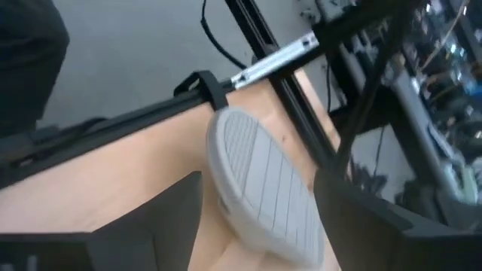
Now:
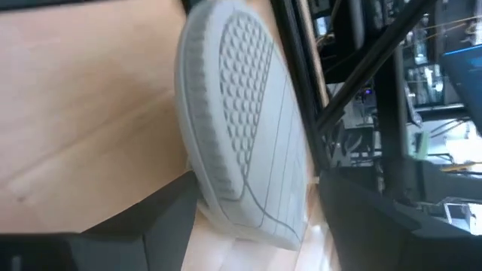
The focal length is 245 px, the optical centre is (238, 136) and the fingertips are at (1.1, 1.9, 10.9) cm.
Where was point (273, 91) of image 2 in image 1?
[261, 149]
